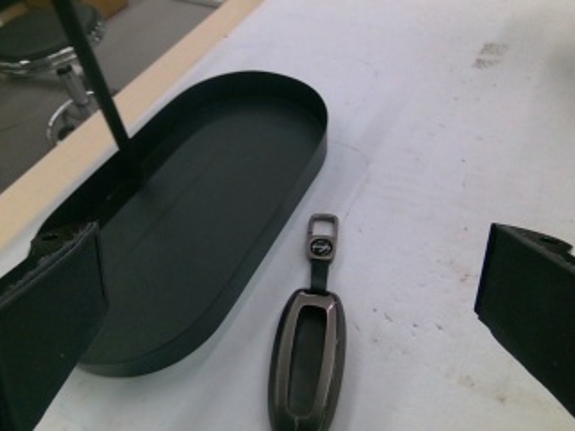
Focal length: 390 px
Prompt: How far are the spot at <0, 36> and the spot at <383, 115> from each other? [centimeters] Digits only.
Response: 115.6

Prompt: Where in the image do you see a car key fob, and how far from the camera (in centimeters)?
Response: <306, 351>, 22.7 centimetres

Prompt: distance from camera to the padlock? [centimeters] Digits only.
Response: no padlock in view

Prompt: Next: the spot at <469, 153> or the spot at <403, 342>, which is closer to the camera?
Response: spot at <403, 342>

